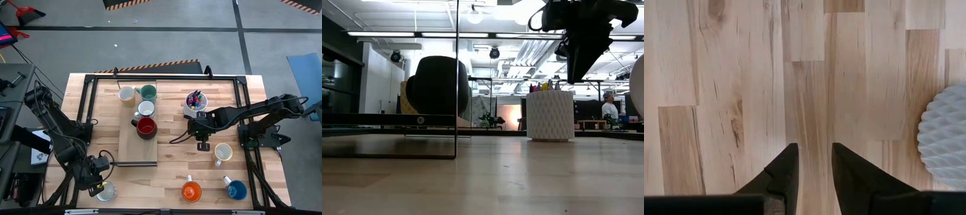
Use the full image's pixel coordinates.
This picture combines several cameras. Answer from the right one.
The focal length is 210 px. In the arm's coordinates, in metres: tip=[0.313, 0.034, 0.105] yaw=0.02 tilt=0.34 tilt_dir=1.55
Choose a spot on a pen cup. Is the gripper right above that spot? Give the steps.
Pen cup: pixel (964, 135)
Spot straight below the gripper: (805, 131)
Gap right in the picture ≈ 0.124 m
Gap up in the picture ≈ 0.003 m
Picture right, in the arm's axes = (cos(yaw), sin(yaw)) = (cos(0.02), sin(0.02)) = (1.000, 0.020)
Picture up, in the arm's axes = (-sin(yaw), cos(yaw)) = (-0.020, 1.000)
Move = gap right × picture right + gap up × picture up = 0.124 × (1.000, 0.020) + 0.003 × (-0.020, 1.000) = (0.124, 0.005) m
Goal = tip + move = (0.313, 0.034) + (0.124, 0.005) = (0.437, 0.039) m
Distance to move = √(0.124² + 0.005²) = 0.124 m
Lined up (within 0.02 m)? 0.124 ≥ 0.02, so no
